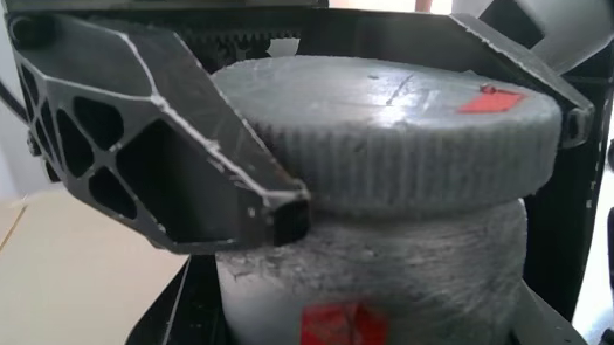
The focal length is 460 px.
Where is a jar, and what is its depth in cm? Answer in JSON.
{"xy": [386, 337], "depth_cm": 5.5}
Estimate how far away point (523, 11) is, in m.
0.247
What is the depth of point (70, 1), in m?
0.085
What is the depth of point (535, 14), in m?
0.243
